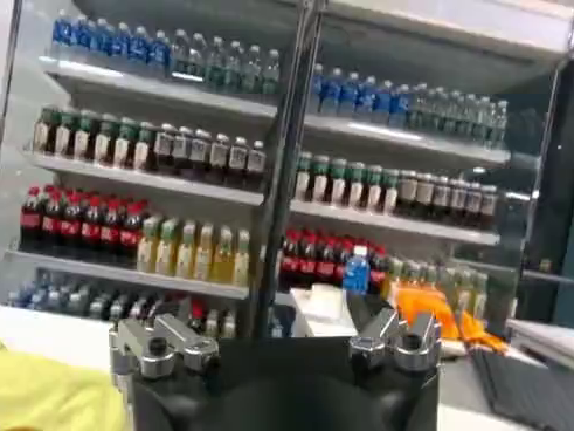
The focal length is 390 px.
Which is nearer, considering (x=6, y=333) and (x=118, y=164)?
(x=6, y=333)

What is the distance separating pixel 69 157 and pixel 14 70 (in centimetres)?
32.8

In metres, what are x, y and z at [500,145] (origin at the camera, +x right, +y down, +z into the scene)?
(0.893, -0.290, 1.676)

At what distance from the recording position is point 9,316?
0.636m

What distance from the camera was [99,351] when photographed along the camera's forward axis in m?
0.581

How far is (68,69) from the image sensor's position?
1402 mm

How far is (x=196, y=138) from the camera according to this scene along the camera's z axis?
1469 millimetres

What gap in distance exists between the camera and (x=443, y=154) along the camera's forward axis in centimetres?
167.1

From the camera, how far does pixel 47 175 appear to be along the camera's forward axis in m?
1.519

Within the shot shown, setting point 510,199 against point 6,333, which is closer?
point 6,333

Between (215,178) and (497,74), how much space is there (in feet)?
4.210

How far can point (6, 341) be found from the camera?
1.806ft

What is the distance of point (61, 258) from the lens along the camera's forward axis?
1.344m

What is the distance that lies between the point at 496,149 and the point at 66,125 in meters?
1.713

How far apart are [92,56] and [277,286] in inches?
44.31

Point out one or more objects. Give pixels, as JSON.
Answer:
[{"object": "shirt", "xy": [2, 387]}]

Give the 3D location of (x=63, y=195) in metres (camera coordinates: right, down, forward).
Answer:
(-0.869, -0.079, 1.448)
